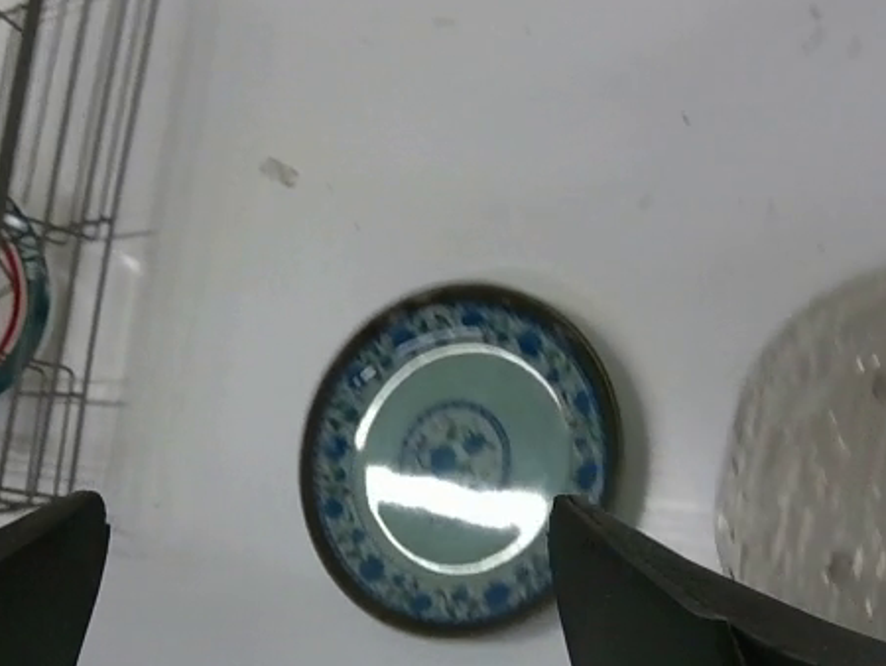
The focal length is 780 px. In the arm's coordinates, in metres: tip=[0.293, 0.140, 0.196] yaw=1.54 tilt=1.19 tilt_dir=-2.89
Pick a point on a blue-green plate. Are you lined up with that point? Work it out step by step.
Blue-green plate: at (465, 408)
Where the gripper would land, going straight down: (615, 553)
Gap right in the picture ≈ -0.059 m
Gap up in the picture ≈ 0.063 m
Picture right, in the arm's axes = (cos(yaw), sin(yaw)) = (cos(1.54), sin(1.54)) = (0.031, 1.000)
Picture up, in the arm's axes = (-sin(yaw), cos(yaw)) = (-1.000, 0.031)
Move = gap right × picture right + gap up × picture up = -0.059 × (0.031, 1.000) + 0.063 × (-1.000, 0.031) = (-0.065, -0.057) m
Target = tip + move = (0.293, 0.140) + (-0.065, -0.057) = (0.228, 0.083) m
Distance to move = √((-0.065)² + (-0.057)²) = 0.086 m
Lined up (within 0.02 m)? 0.086 ≥ 0.02, so no
